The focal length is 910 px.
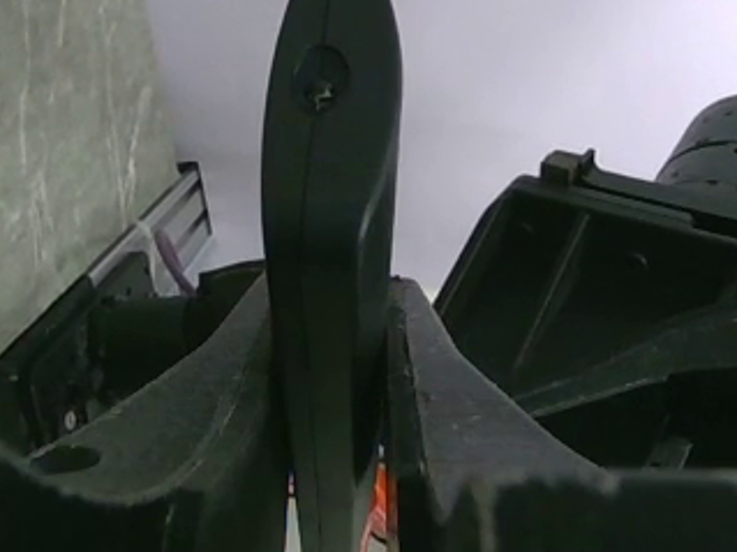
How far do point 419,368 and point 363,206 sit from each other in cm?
2.8

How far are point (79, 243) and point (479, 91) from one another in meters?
0.380

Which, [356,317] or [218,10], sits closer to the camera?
[356,317]

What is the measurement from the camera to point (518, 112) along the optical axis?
0.792m

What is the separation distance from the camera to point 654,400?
245 mm

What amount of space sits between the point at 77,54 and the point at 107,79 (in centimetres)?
5.3

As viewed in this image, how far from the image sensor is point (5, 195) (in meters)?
0.481

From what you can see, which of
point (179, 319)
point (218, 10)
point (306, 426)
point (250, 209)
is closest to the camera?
point (306, 426)

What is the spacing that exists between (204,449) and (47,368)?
449 mm

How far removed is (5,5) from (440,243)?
45.6cm

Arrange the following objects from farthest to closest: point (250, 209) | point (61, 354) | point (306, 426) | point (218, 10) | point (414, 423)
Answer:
point (250, 209)
point (218, 10)
point (61, 354)
point (306, 426)
point (414, 423)

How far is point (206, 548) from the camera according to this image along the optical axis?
0.070 meters

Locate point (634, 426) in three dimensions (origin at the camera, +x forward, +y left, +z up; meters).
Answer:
(0.241, -0.070, -0.039)

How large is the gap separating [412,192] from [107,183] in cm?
29.7

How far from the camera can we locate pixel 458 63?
2.550 ft

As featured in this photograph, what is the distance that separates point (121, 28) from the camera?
0.671 meters

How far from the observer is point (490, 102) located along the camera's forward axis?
31.06 inches

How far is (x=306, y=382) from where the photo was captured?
3.96 inches

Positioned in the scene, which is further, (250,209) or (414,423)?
(250,209)

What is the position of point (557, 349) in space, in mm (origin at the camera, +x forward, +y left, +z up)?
(212, -44, -17)

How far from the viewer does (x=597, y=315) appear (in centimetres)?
22.0

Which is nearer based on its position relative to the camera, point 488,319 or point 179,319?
point 488,319

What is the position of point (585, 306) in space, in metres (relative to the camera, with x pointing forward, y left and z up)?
(0.222, -0.053, -0.007)
